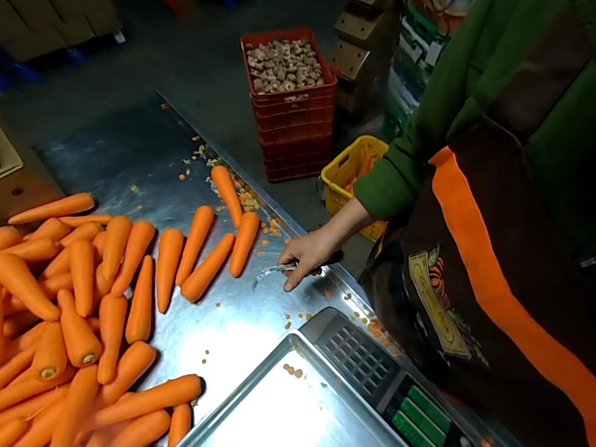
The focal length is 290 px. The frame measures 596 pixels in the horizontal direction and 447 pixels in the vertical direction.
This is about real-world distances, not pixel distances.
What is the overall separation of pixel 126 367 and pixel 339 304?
417mm

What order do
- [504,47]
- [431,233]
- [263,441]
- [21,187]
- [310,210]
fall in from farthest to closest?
[310,210], [21,187], [263,441], [431,233], [504,47]

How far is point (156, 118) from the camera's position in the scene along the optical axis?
0.961m

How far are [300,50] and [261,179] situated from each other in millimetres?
738

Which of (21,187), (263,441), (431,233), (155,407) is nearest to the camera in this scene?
(431,233)

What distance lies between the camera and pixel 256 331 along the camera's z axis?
0.600 metres

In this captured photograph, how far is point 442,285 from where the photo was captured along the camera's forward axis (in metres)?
0.301

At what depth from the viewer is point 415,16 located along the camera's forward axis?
1.413m

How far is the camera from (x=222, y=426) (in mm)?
417

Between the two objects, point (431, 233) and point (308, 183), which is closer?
point (431, 233)

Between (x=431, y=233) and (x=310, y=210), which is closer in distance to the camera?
(x=431, y=233)

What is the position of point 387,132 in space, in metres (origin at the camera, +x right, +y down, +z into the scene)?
(0.624, -0.640, 2.045)

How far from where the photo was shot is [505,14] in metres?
0.189

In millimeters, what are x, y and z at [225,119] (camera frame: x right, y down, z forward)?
(-452, -651, 1832)

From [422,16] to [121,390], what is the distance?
70.88 inches

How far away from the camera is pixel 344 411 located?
41.9cm

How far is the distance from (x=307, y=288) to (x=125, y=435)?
1.290ft

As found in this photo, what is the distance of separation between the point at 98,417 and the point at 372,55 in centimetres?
185.0

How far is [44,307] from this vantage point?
0.558 m

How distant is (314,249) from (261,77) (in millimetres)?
1304

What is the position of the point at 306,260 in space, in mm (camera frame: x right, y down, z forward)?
(14, 62, 485)

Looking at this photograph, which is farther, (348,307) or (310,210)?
(310,210)

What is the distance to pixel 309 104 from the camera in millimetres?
1416
